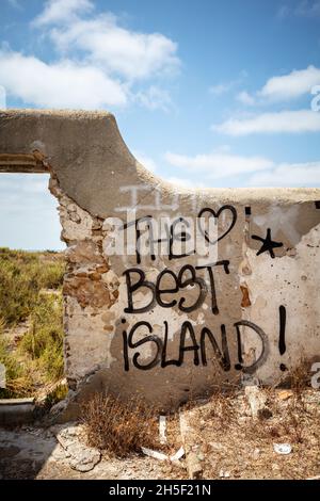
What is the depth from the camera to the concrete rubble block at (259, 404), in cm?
347.1
